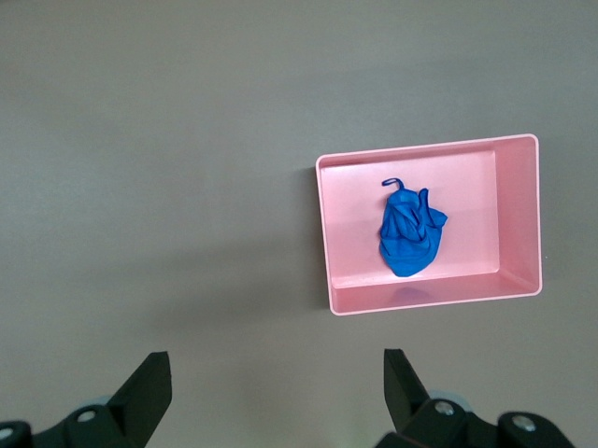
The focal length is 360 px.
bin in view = yes
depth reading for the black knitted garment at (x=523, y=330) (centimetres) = not in frame
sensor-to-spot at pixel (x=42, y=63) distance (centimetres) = 59.7
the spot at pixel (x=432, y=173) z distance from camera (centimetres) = 61.3
